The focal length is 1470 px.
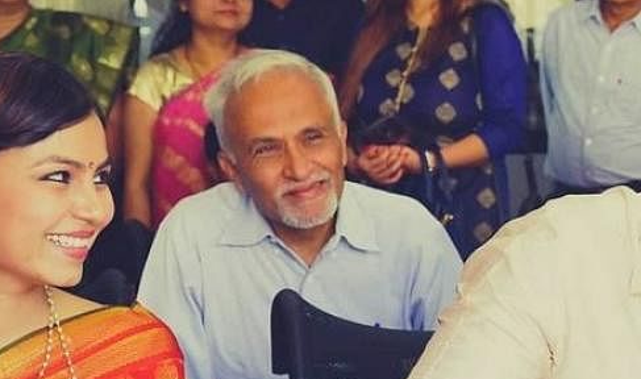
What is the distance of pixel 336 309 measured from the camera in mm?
2714

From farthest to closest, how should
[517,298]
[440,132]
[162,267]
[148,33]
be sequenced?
[148,33] → [440,132] → [162,267] → [517,298]

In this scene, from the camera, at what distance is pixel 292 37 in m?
4.13

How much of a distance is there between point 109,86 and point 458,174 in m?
0.99

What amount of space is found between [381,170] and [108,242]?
0.79 meters

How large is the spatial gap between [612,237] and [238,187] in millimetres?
1058

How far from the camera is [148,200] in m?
3.75

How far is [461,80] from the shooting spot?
3.70 meters

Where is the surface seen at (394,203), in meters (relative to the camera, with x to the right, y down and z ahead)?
(0.14, 0.03, 2.79)

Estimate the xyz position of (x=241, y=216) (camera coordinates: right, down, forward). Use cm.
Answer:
(-14, 5, 276)

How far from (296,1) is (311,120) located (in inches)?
57.9

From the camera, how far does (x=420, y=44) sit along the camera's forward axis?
146 inches

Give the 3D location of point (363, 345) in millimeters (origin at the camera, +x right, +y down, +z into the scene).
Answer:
(61, 220, 2077)

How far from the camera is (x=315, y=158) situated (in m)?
2.75

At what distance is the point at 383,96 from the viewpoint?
3711mm

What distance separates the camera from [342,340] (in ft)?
6.77

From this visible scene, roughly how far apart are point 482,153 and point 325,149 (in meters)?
1.01

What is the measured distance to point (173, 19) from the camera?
4.02 metres

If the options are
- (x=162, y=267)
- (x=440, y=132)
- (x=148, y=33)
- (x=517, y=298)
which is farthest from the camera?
(x=148, y=33)

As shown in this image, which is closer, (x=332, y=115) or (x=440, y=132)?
(x=332, y=115)

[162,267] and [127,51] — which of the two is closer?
[162,267]

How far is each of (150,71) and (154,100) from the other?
0.09 metres

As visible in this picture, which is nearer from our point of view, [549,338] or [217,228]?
[549,338]
